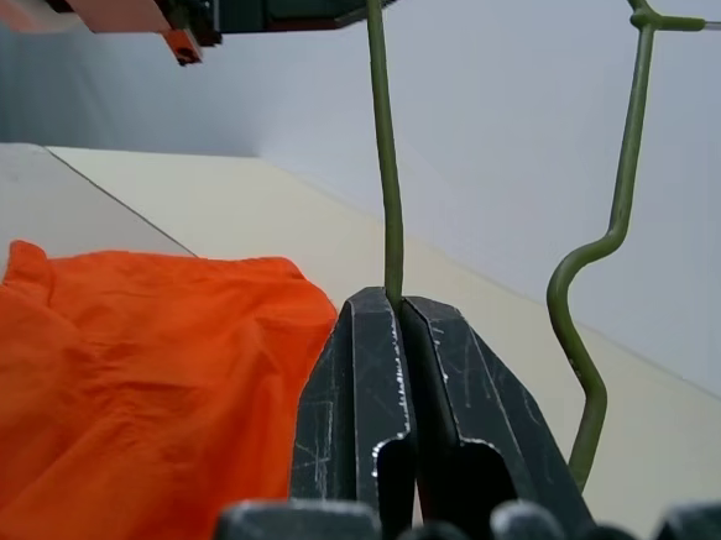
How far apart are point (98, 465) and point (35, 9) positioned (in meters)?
0.180

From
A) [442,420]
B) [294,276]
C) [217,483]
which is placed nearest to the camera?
[442,420]

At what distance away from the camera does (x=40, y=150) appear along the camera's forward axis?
0.605 metres

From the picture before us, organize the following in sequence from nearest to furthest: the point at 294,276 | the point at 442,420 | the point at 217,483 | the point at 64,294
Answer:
the point at 442,420
the point at 217,483
the point at 64,294
the point at 294,276

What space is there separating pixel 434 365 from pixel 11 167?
2.051ft

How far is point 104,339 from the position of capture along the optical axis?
0.963 ft

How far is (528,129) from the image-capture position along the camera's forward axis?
624 millimetres

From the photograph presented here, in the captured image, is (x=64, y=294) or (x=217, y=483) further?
(x=64, y=294)

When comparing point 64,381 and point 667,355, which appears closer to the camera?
point 64,381

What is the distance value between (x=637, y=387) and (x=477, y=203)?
11.77 inches

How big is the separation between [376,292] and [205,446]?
7.37 inches

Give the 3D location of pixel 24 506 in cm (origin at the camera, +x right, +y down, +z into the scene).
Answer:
(-13.0, 9.1, 18.4)

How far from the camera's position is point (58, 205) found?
1.618ft

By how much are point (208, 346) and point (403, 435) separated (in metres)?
0.286

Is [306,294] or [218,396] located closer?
[218,396]

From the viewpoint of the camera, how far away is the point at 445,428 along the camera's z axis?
6.1 centimetres

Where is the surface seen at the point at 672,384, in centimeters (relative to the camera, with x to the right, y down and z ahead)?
(35.8, 13.2, 55.3)

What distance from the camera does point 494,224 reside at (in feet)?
2.176

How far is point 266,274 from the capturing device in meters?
0.436

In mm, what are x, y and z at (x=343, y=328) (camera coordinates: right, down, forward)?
(-3, 9, 76)

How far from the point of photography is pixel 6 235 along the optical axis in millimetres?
417

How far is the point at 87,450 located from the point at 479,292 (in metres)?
0.507

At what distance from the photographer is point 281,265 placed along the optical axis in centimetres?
46.2
